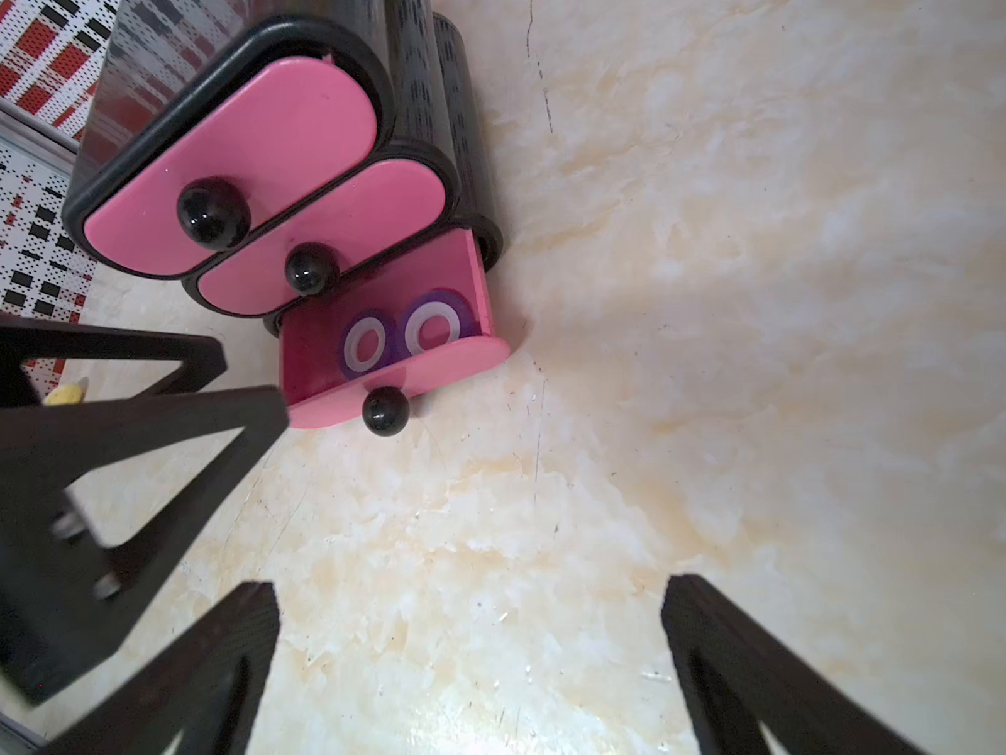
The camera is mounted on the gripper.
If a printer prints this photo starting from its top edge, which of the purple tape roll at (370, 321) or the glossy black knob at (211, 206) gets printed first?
the glossy black knob
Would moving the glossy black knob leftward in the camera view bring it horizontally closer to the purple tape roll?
no
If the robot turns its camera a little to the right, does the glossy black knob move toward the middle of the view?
no
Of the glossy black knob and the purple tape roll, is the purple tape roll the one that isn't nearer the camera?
yes
